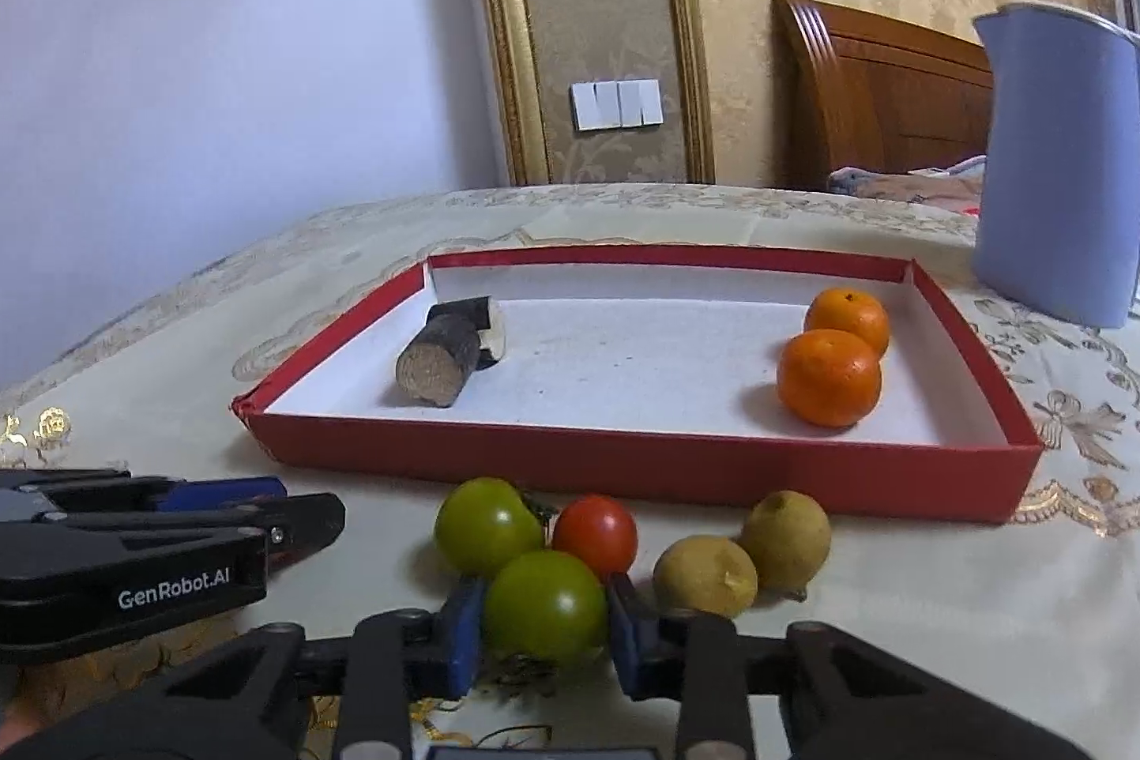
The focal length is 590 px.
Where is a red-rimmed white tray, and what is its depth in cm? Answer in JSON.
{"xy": [632, 380], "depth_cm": 27.3}
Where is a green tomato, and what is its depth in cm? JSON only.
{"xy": [544, 605], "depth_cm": 12.4}
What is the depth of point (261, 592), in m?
0.141
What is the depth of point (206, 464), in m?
0.261
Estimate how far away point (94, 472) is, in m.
0.177
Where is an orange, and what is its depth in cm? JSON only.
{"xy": [829, 373], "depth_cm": 20.7}
